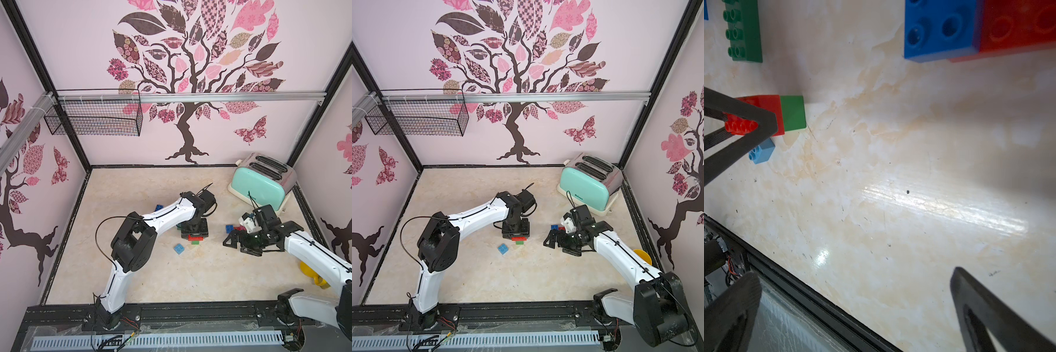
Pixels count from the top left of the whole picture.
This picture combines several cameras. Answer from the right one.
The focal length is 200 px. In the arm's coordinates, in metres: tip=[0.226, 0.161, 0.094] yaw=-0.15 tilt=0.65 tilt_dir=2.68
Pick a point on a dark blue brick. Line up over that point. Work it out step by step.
Dark blue brick: at (939, 30)
Going straight down, the gripper lands at: (919, 210)
Offset right in the picture ~ 0.015 m
Offset up in the picture ~ 0.106 m
Picture right, in the arm's axes = (cos(yaw), sin(yaw)) = (cos(-0.15), sin(-0.15)) = (0.989, -0.149)
Picture up, in the arm's axes = (-sin(yaw), cos(yaw)) = (0.149, 0.989)
Move = offset right * picture right + offset up * picture up = 0.015 * (0.989, -0.149) + 0.106 * (0.149, 0.989) = (0.031, 0.103) m
Target = tip + move = (0.226, 0.161) + (0.031, 0.103) = (0.257, 0.264) m
Distance to move = sqrt(0.031**2 + 0.103**2) = 0.108 m
Lined up before the move (within 0.02 m)? 0.108 >= 0.02, so no
